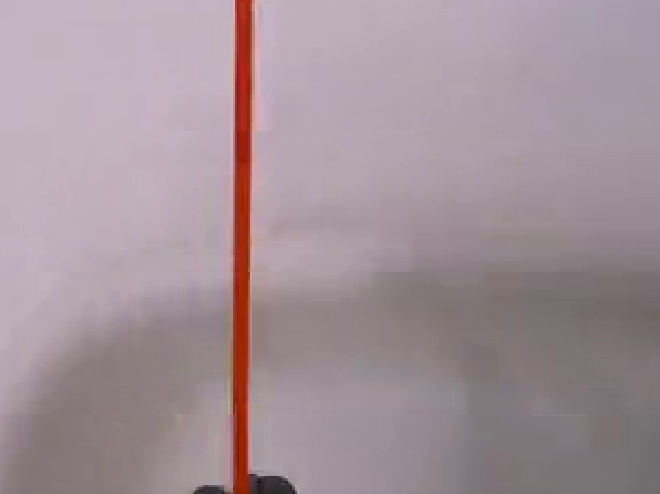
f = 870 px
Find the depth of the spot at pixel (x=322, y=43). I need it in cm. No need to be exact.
19

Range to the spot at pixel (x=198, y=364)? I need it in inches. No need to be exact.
7

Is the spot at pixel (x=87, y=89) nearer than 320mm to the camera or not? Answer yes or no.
yes

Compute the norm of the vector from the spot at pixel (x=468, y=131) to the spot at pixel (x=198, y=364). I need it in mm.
69

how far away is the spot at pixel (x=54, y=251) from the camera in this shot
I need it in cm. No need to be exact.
20

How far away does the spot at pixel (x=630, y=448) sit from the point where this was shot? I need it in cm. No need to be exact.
15

